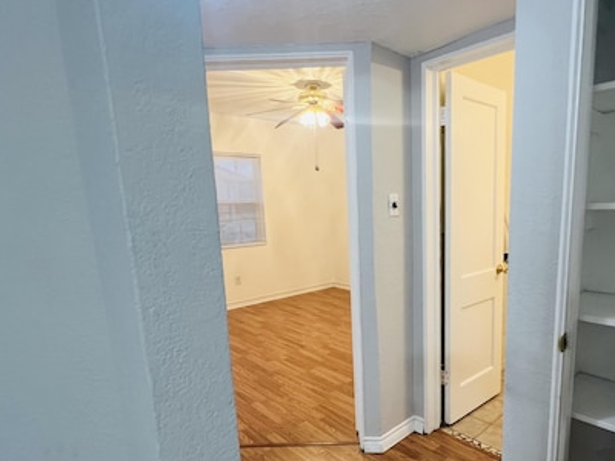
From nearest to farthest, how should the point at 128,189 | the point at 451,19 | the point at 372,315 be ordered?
the point at 128,189 < the point at 451,19 < the point at 372,315

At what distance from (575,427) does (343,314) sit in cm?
331

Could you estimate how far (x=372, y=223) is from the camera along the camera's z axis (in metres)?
1.96

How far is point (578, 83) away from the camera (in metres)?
1.01

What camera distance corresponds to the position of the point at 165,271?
536 mm

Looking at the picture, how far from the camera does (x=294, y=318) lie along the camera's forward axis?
459 centimetres

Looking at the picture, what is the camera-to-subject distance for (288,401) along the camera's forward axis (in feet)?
8.81

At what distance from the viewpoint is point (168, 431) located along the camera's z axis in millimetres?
544

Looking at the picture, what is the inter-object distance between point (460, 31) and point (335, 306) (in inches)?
150

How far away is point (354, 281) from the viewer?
2044mm

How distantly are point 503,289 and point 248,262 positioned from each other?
141 inches

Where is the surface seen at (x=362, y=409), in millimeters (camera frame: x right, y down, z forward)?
(314, 1005, 2030)

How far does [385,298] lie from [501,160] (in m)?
1.16

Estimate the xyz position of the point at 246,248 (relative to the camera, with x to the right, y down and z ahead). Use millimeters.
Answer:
(-746, 274, 5299)

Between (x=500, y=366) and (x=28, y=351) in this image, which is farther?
(x=500, y=366)

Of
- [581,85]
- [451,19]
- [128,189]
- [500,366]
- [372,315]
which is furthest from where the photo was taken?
[500,366]

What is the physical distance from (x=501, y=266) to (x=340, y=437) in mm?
1474

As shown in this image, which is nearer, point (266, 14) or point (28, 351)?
point (28, 351)

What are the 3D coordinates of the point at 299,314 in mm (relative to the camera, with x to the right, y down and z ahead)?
(-65, 1069, 4779)

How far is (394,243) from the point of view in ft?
6.72

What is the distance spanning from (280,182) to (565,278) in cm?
474

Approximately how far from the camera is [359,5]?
159 centimetres

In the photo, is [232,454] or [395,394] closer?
[232,454]
